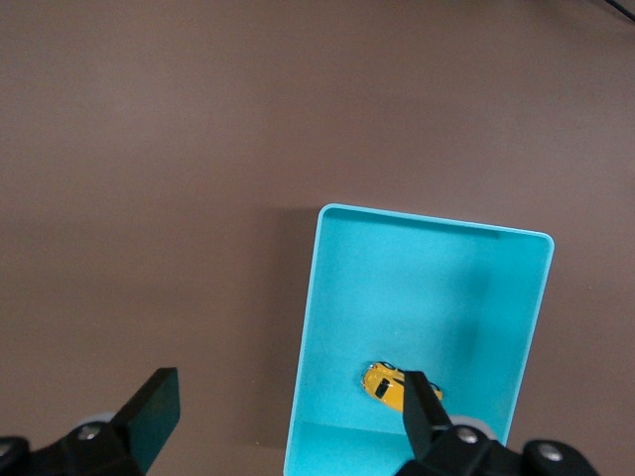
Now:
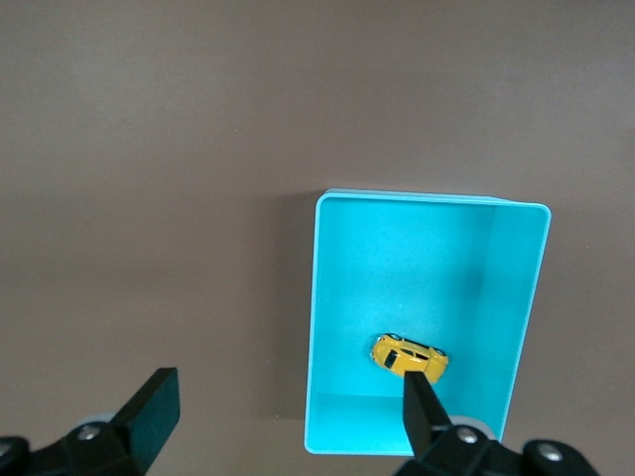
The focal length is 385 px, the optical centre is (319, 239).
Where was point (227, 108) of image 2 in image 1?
[240, 119]
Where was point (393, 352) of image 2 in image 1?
[385, 381]
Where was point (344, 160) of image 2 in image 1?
[350, 178]
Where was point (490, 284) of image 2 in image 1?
[489, 316]
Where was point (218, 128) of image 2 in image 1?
[229, 137]
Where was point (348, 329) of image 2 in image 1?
[340, 353]
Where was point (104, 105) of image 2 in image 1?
[121, 106]
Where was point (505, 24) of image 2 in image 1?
[513, 62]
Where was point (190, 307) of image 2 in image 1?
[180, 316]
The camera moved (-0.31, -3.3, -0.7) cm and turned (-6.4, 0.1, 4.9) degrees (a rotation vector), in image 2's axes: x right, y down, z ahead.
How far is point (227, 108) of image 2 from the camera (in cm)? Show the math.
Match in image 1: (240, 119)
Lens distortion: small
Corrected for the turn = (240, 119) rotated by (6.4, -0.1, -4.9) degrees = (224, 78)
Disparity in y = 78 − 108 = -30 px
Pixels from centre = 78 − 239 = -161 px
Depth = (focal length × move down − pixels from centre × move ahead) ÷ disparity = (385 × (-3.3) − (-161) × (-0.7)) ÷ (-30) = (-1270.5 − 112.7) ÷ (-30) = -1383.2 ÷ (-30) = 46.1 cm
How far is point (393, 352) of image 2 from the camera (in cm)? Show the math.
Match in image 1: (385, 381)
Lens distortion: small
Corrected for the turn = (385, 381) rotated by (6.4, -0.1, -4.9) degrees = (392, 328)
Disparity in y = 328 − 352 = -24 px
Pixels from centre = 328 − 239 = 89 px
Depth = (focal length × move down − pixels from centre × move ahead) ÷ disparity = (385 × (-3.3) − 89 × (-0.7)) ÷ (-24) = (-1270.5 − (-62.3)) ÷ (-24) = -1208.2 ÷ (-24) = 50.3 cm
